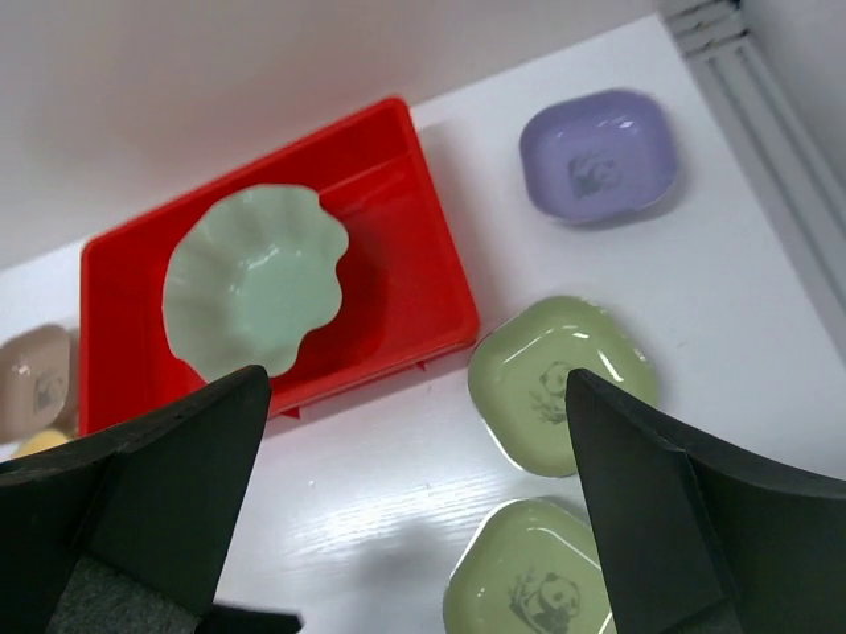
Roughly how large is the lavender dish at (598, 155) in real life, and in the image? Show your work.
Actual size ~ 14.6 cm
Edges: (526, 177), (673, 140)
Size in the image = sqrt((673 - 526)**2 + (177 - 140)**2) = 152 px
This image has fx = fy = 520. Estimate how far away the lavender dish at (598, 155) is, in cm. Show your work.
Distance = focal length * actual size / size in the image = 520 * 14.6 / 152 = 49.9 cm
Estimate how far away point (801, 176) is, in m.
0.49
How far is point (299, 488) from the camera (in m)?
0.52
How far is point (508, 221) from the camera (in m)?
0.55
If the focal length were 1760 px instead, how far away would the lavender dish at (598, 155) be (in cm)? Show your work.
Distance = focal length * actual size / size in the image = 1760 * 14.6 / 152 = 169.1 cm
